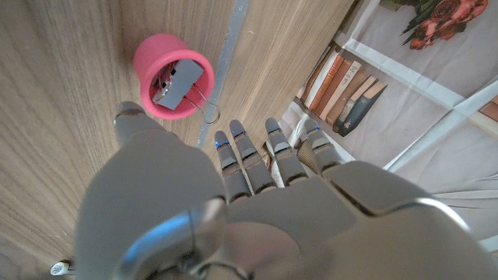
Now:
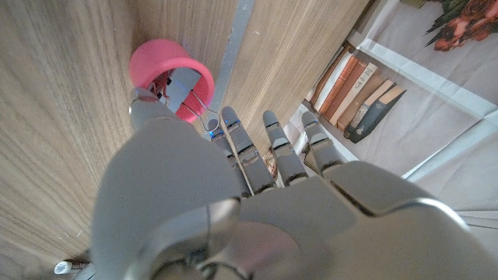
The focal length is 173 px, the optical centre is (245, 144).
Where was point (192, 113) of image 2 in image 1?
[193, 106]
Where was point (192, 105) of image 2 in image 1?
[193, 98]
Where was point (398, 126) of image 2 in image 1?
[381, 119]
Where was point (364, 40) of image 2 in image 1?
[349, 40]
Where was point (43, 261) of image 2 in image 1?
[39, 262]
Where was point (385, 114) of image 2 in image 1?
[369, 108]
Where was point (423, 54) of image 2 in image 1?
[401, 52]
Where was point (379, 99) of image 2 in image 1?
[363, 95]
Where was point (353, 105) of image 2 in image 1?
[341, 100]
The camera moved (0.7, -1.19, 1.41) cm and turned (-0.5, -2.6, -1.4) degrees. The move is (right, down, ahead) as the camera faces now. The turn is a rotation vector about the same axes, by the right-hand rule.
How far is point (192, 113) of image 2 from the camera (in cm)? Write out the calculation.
In image 1: (193, 106)
Lens distortion: small
Corrected for the turn = (193, 106) rotated by (0.5, 2.6, 1.4) degrees = (202, 104)
Shift in x = 202 - 192 = 10 px
Pixels from centre = 202 - 245 = -43 px
Depth = (focal length · move right - pixels from centre · move ahead) / shift = (173 · 0.7 - (-43) · 1.41) / 10 = (121.1 - (-60.63)) / 10 = 181.73 / 10 = 18.2 cm
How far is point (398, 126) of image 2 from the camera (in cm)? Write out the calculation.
In image 1: (381, 119)
Lens distortion: small
Corrected for the turn = (381, 119) rotated by (0.5, 2.6, 1.4) degrees = (395, 120)
Shift in y = 120 - 126 = -6 px, too small to triangulate
Estimated depth ≈ 29.9 cm
